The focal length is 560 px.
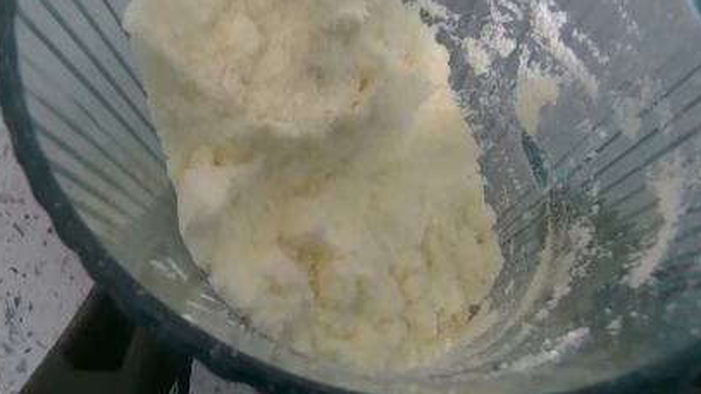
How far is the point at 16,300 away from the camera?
15.3 cm

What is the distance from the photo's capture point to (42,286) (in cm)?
15.4

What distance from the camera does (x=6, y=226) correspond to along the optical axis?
0.509 feet

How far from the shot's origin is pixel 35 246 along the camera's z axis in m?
0.156
